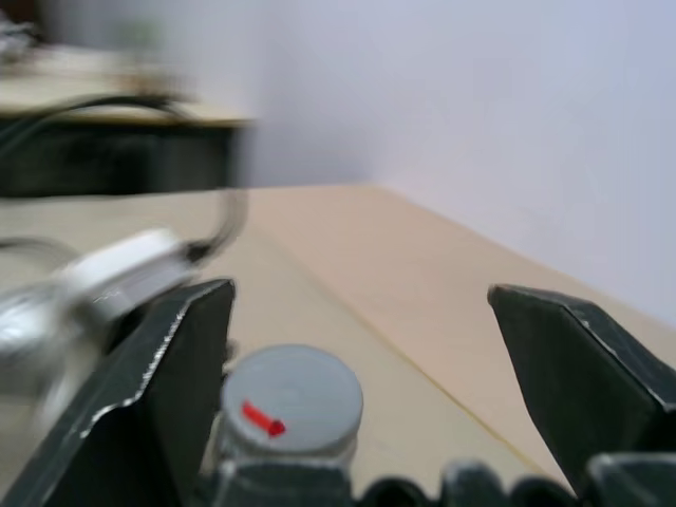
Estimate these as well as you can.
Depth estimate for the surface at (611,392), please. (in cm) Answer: 6.3 cm
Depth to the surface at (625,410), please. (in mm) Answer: 61 mm
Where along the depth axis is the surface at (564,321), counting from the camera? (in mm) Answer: 73 mm
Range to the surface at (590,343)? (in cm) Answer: 6.7 cm
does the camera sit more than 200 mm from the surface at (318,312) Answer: yes
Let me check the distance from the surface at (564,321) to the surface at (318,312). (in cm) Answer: 36.9 cm
